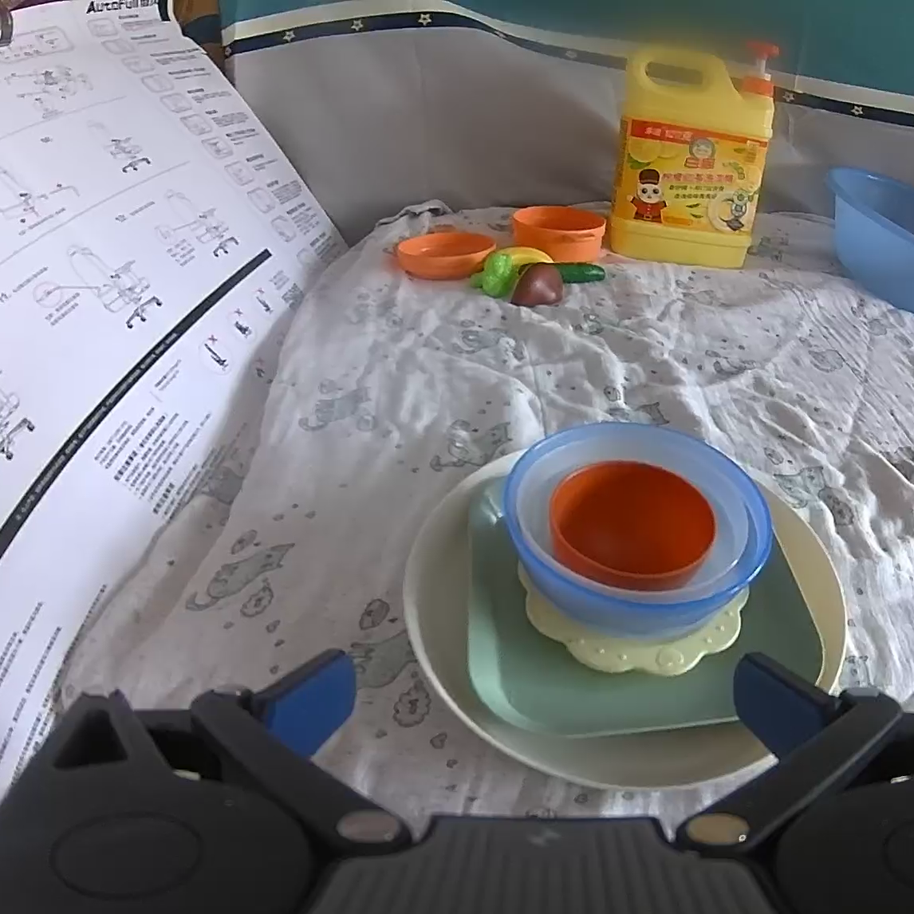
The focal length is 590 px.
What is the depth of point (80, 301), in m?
0.290
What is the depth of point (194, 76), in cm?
46.4
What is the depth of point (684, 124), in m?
0.465
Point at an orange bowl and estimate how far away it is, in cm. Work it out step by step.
Position in the image: (626, 523)
Edges: (549, 509), (713, 541)
Apparent size = sqrt((713 - 549)^2 + (541 - 509)^2) = 167 px
Physical size ≈ 6.6 cm
Distance from the camera = focal length * physical size / apparent size = 590 * 6.6 / 167 = 23.3 cm
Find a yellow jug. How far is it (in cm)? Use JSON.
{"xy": [693, 145], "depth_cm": 47.9}
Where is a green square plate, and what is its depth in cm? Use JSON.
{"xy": [525, 675], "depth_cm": 22.3}
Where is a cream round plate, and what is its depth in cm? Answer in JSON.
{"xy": [604, 653], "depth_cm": 22.1}
